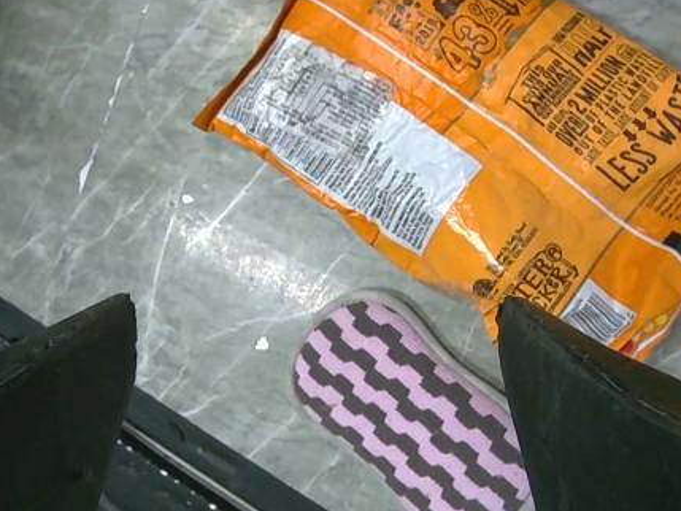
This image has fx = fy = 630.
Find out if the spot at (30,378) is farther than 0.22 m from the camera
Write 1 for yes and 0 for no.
0
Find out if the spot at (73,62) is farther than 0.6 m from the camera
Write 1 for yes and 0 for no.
0
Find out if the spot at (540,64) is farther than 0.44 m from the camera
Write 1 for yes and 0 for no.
0
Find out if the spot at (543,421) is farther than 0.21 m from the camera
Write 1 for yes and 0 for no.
0
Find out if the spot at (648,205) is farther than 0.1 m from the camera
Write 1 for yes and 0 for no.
1
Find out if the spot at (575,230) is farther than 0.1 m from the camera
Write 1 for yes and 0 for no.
1
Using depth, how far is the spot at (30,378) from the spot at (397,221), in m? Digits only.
0.245
